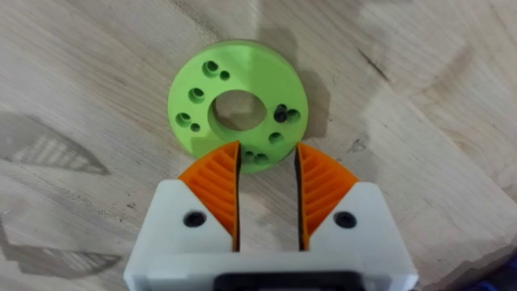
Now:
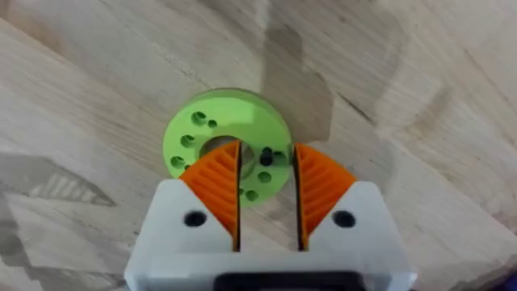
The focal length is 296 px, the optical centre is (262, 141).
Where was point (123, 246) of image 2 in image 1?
[115, 220]
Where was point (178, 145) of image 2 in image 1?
[185, 98]
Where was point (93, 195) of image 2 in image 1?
[84, 161]
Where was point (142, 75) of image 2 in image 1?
[148, 21]
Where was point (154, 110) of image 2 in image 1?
[159, 62]
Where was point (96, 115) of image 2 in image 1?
[93, 67]
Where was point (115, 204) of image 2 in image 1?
[108, 172]
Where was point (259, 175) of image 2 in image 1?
[270, 137]
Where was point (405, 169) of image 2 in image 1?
[419, 136]
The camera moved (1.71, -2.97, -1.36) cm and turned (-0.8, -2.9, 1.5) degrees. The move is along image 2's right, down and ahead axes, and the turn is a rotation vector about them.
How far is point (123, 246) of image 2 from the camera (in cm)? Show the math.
Match in image 1: (115, 220)
Lens distortion: small
Corrected for the turn = (115, 220) rotated by (0.8, 2.9, -1.5) degrees = (136, 217)
Parallax in y = 217 − 246 = -29 px
Pixels from centre = 217 − 141 = 76 px
Depth = (focal length × move down − pixels from centre × move ahead) / parallax = (296 × (-2.97) − 76 × (-1.36)) / (-29) = (-879.12 − (-103.36)) / (-29) = -775.76 / (-29) = 26.8 cm
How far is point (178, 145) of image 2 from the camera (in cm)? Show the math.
Match in image 1: (185, 98)
Lens distortion: small
Corrected for the turn = (185, 98) rotated by (0.8, 2.9, -1.5) degrees = (200, 96)
Parallax in y = 96 − 145 = -49 px
Pixels from centre = 96 − 141 = -45 px
Depth = (focal length × move down − pixels from centre × move ahead) / parallax = (296 × (-2.97) − (-45) × (-1.36)) / (-49) = (-879.12 − 61.2) / (-49) = -940.32 / (-49) = 19.2 cm
